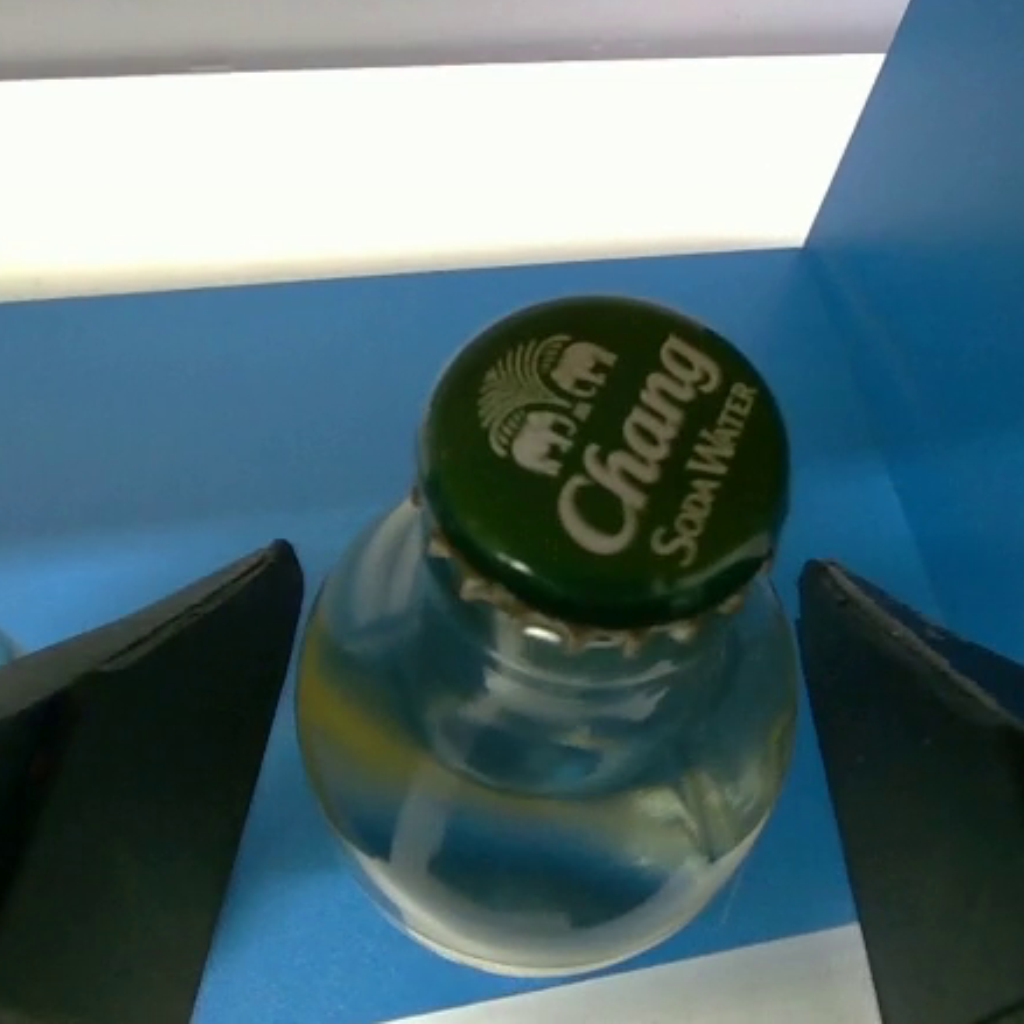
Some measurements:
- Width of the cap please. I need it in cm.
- Around 3.6cm, I'd say.
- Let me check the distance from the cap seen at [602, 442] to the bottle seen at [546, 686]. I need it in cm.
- That's roughly 2.7cm.
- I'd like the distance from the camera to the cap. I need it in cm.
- I'd estimate 9.0cm.
